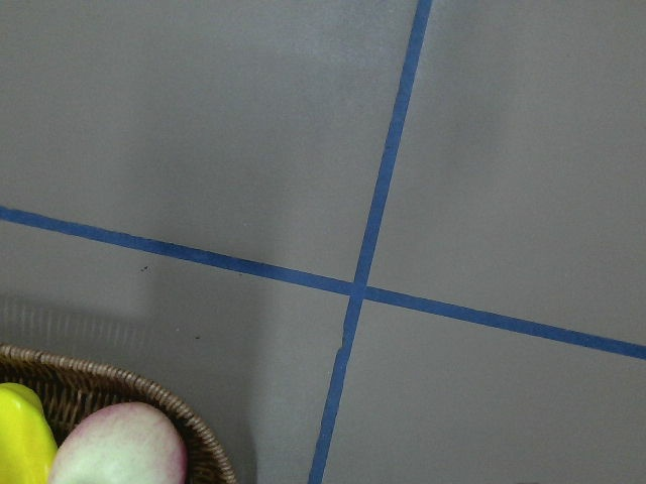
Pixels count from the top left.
Prompt: What is the distance between pixel 435,259 and pixel 467,19, measured point to point? Give it in inches.
Response: That's roughly 7.0 in.

Prompt: What is the distance between pixel 530,54 and pixel 248,183, measured point to point? Give it in inches.
Response: That's roughly 9.0 in.

Prompt: What is the distance between pixel 175,353 and pixel 477,333, measured point to point? Give it in inches.
Response: That's roughly 8.9 in.

Prompt: What distance separates pixel 248,183 from the camera? Give it in inches.
Response: That's 13.6 in.

Prompt: In this image, is pixel 467,19 over 10 in away from the camera?
Response: Yes.

Prompt: What's the range from the camera to pixel 175,353? Give it in inches.
Response: Around 13.7 in.

Prompt: How far away from the viewer does pixel 435,259 sit? Give it in inches.
Response: About 13.7 in.

